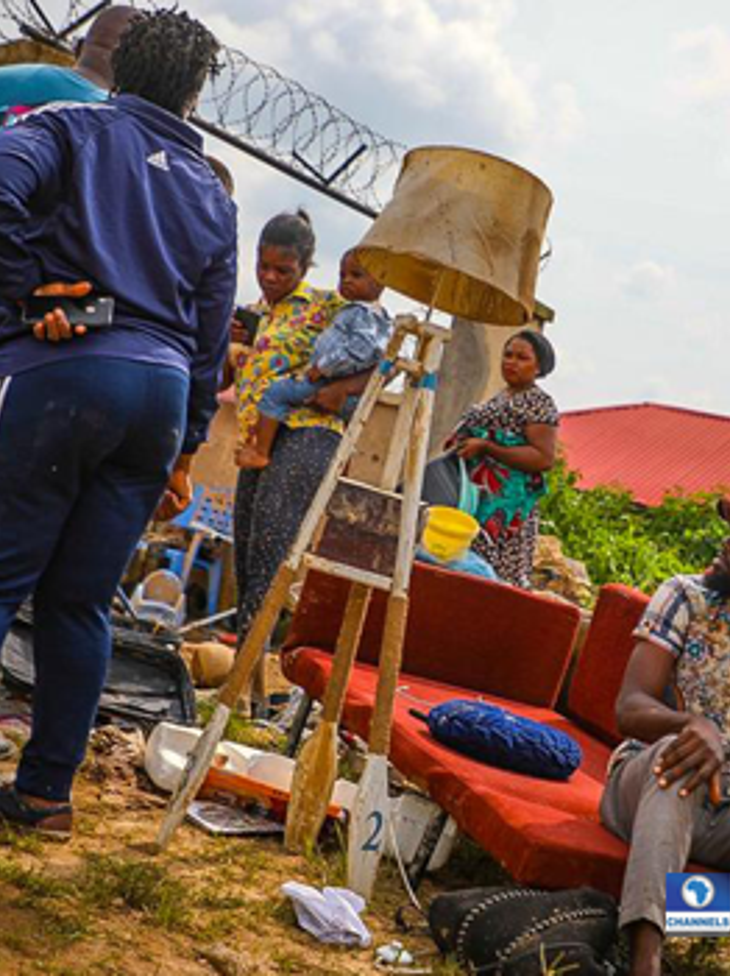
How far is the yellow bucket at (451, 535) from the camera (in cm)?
573.4
